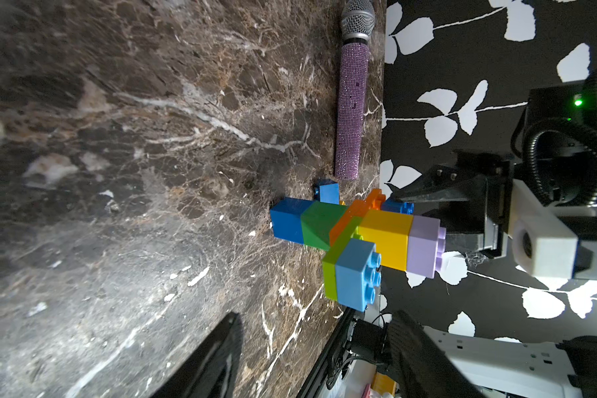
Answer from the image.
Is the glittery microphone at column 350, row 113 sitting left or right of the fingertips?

Right, as far as I can tell.

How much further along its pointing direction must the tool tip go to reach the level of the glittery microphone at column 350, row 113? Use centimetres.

The glittery microphone at column 350, row 113 is 28.3 centimetres ahead.

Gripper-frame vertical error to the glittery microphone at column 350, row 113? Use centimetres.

Move the gripper 3.8 centimetres up.

